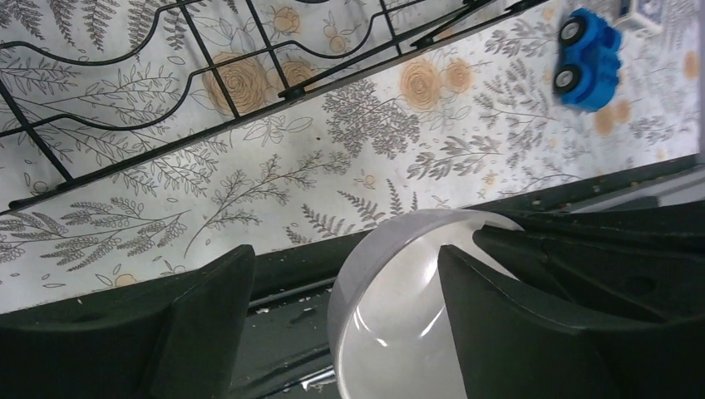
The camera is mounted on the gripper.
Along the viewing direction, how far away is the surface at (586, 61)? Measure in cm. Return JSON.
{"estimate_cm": 34.5}
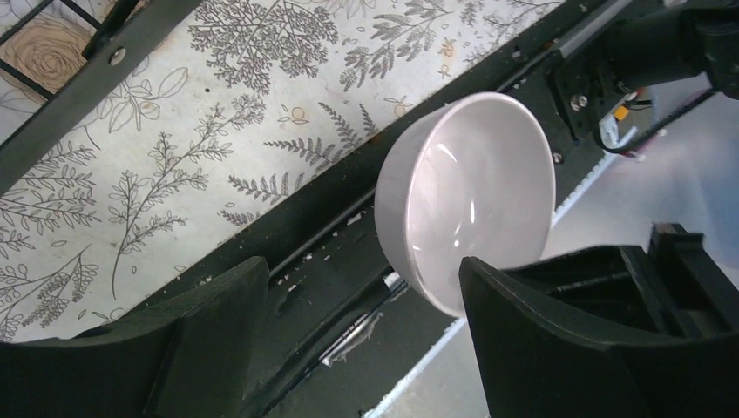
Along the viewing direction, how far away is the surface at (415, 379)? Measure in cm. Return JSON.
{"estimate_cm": 27.7}
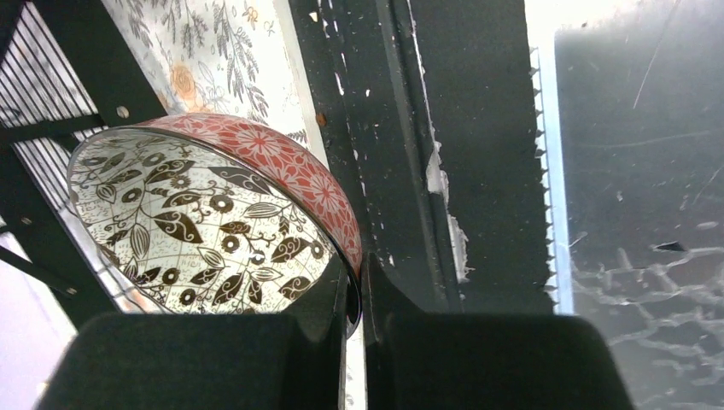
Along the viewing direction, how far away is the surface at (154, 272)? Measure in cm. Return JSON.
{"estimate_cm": 17.0}
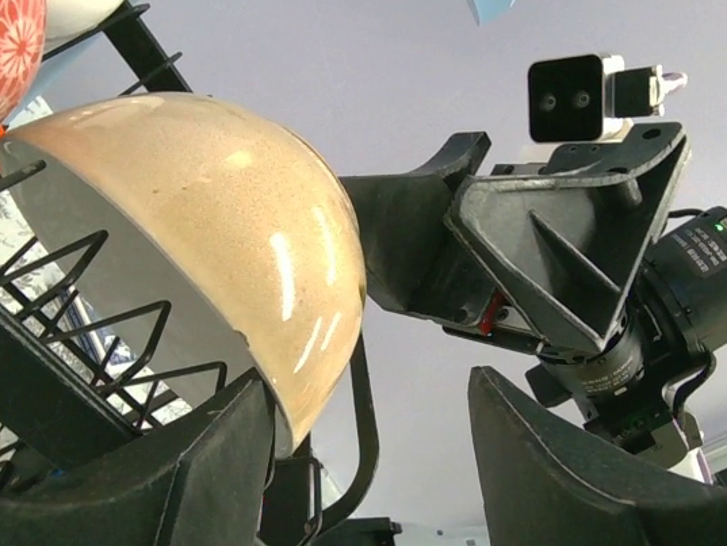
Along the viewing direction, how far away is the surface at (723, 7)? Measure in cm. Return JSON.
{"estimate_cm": 61.4}
